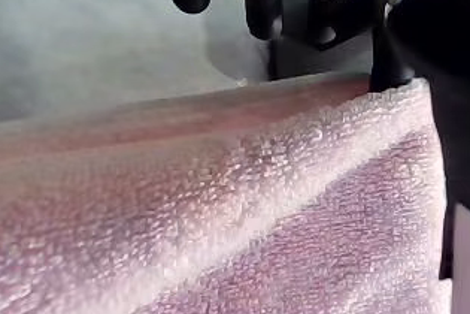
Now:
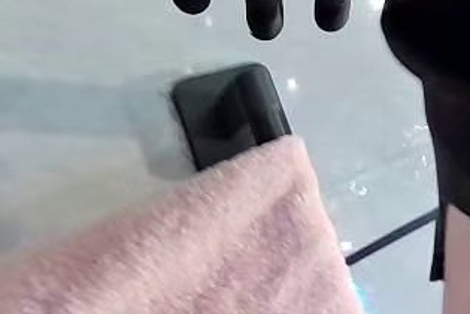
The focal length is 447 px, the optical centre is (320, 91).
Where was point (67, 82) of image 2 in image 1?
out of view
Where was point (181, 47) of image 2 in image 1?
out of view
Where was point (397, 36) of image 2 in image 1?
on the gripper
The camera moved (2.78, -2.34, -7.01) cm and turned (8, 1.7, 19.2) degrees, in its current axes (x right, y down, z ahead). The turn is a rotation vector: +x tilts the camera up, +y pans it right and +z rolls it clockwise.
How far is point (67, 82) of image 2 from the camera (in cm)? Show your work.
Match in image 1: out of view, so can't triangulate
Depth by eye ≈ 23.0 cm
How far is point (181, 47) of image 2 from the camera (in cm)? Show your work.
Match in image 1: out of view, so can't triangulate
Depth by eye ≈ 26.1 cm
